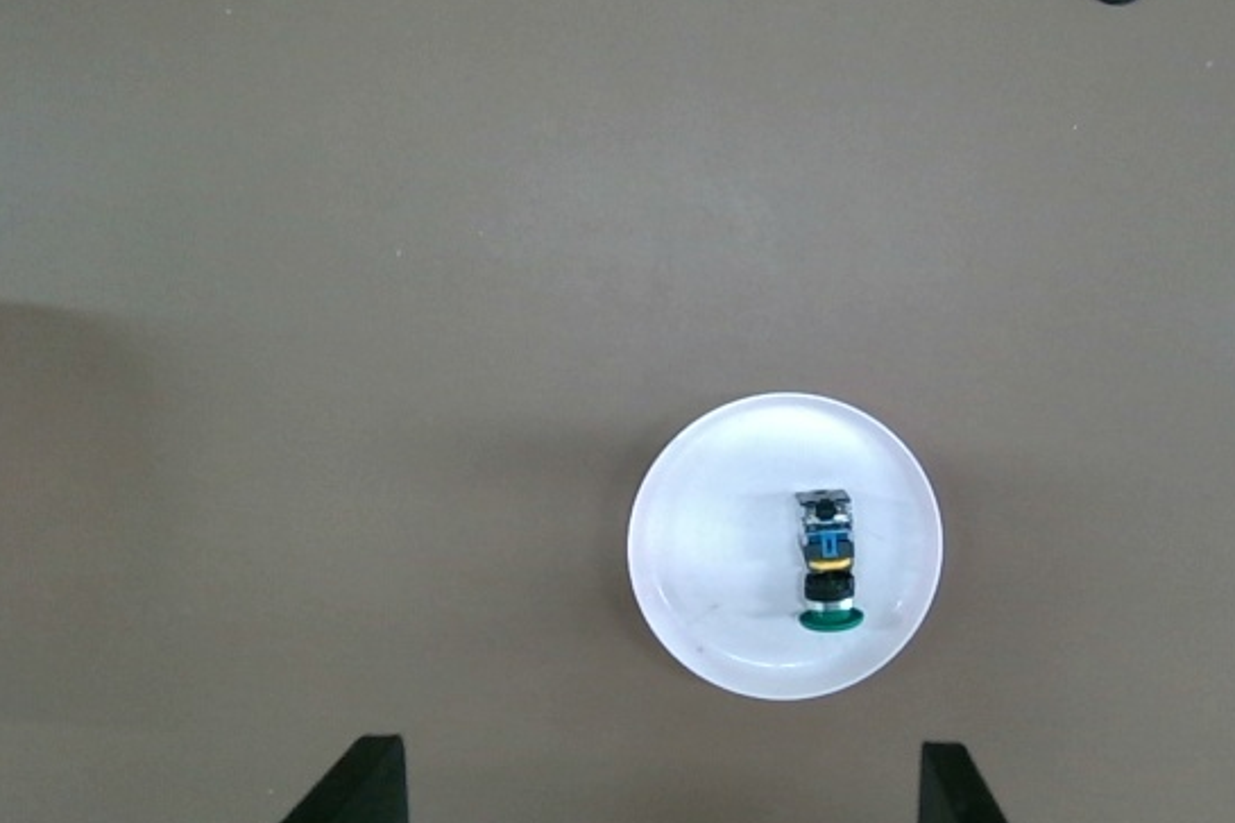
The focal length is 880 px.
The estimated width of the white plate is 185 millimeters.
